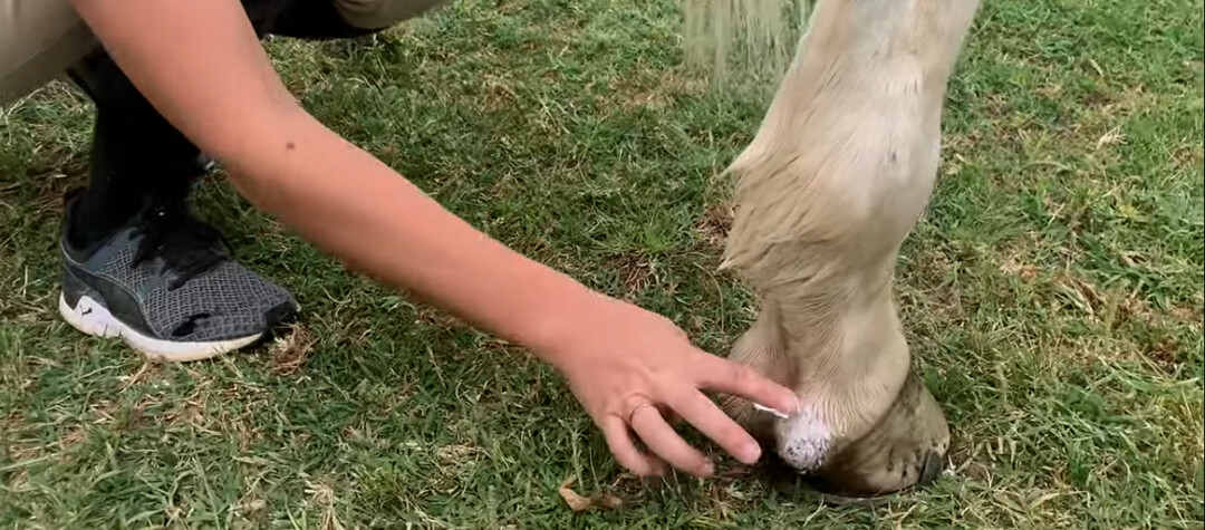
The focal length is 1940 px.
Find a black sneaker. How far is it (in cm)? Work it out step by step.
Pixel: (167, 289)
Opposite edges: (64, 268), (296, 314)
Span in the image = √((296 − 64)² + (314 − 268)²) = 237 px
Actual span ≈ 23.0 cm
Depth = focal length × actual span ÷ span in the image = 1940 × 23.0 ÷ 237 = 188.3 cm
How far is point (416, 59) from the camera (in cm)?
239.6
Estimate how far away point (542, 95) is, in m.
2.279
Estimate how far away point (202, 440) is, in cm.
172.9
